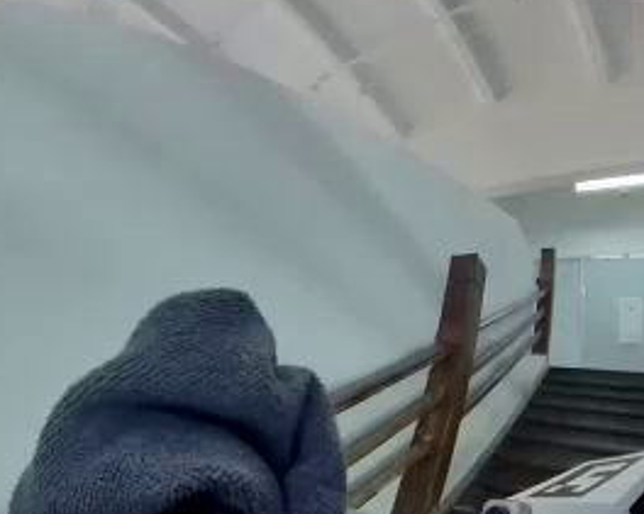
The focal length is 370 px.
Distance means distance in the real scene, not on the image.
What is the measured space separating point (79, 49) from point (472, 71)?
235.90 inches

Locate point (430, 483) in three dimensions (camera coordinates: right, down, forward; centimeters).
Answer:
(47.7, 91.9, 132.4)

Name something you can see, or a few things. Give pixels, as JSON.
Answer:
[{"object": "cloth", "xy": [206, 420]}]

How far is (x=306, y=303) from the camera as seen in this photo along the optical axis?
1.10m

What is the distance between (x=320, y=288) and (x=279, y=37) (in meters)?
5.28

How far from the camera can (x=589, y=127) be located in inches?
208.25

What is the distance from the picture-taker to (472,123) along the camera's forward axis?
610.9cm

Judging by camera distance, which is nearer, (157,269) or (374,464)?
(157,269)

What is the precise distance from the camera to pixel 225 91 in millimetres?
978

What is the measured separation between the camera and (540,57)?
16.406ft

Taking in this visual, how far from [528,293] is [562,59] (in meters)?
3.83

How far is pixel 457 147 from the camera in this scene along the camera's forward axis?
20.343 ft

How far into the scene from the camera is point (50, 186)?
2.017 ft

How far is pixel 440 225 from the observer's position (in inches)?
76.18

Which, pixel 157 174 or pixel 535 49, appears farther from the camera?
pixel 535 49

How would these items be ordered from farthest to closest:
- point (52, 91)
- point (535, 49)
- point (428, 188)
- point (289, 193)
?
point (535, 49)
point (428, 188)
point (289, 193)
point (52, 91)

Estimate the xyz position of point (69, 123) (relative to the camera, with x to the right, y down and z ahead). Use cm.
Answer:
(-50.3, -29.8, 65.6)

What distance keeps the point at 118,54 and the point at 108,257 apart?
1.577 feet
